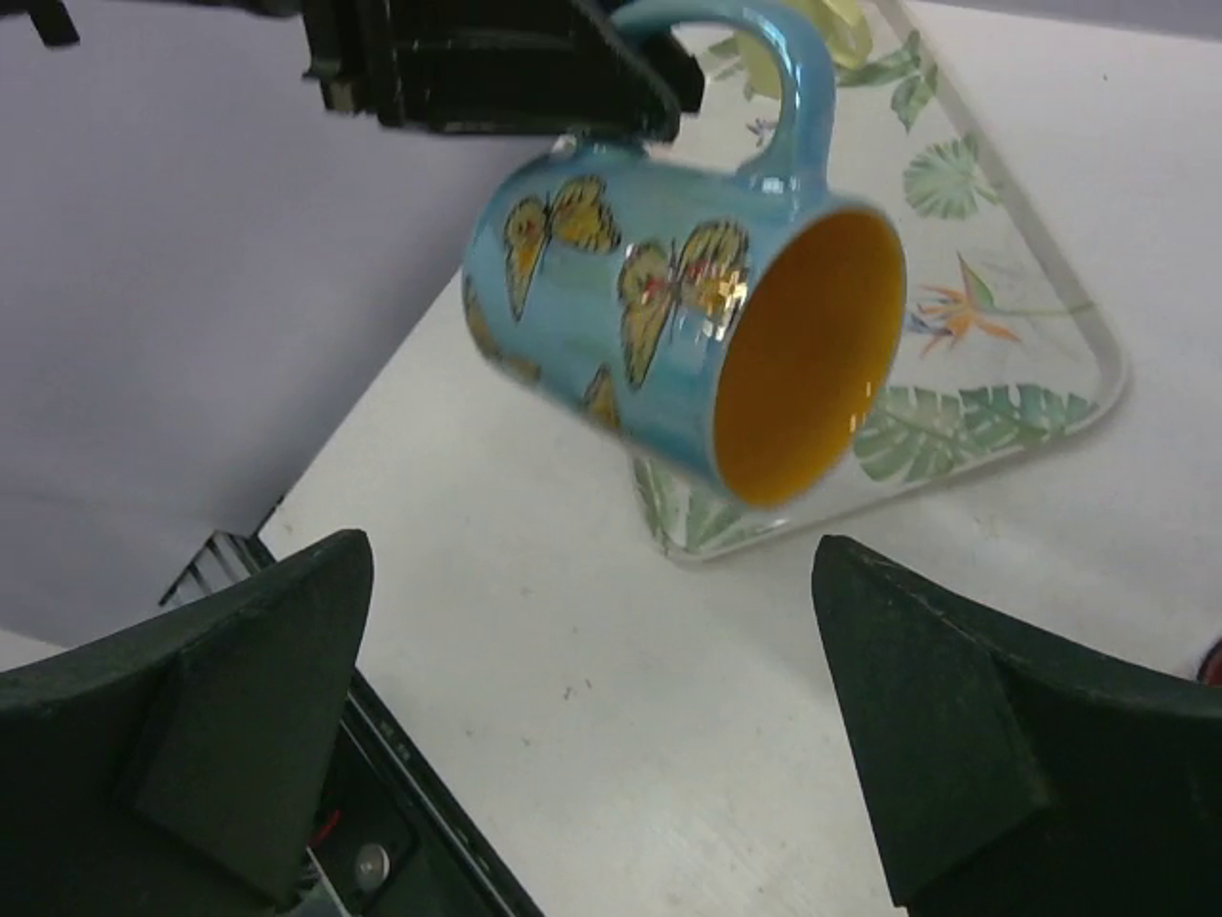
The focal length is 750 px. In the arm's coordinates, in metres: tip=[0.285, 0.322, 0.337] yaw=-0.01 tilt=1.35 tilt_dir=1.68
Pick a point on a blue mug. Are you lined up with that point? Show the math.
Blue mug: pixel (715, 316)
Spot straight below the gripper: (870, 726)
Gap right in the picture ≈ 0.025 m (measured in the arm's xy plane; from this camera angle, the point appears left of the landing spot)
Gap up in the picture ≈ 0.055 m
Picture right, in the arm's axes = (cos(yaw), sin(yaw)) = (cos(-0.01), sin(-0.01)) = (1.000, -0.010)
Picture up, in the arm's axes = (-sin(yaw), cos(yaw)) = (0.010, 1.000)
Move = gap right × picture right + gap up × picture up = 0.025 × (1.000, -0.010) + 0.055 × (0.010, 1.000) = (0.026, 0.055) m
Goal = tip + move = (0.285, 0.322) + (0.026, 0.055) = (0.311, 0.377) m
Length of the move = √(0.026² + 0.055²) = 0.061 m
Lined up (within 0.02 m)? 0.061 ≥ 0.02, so no
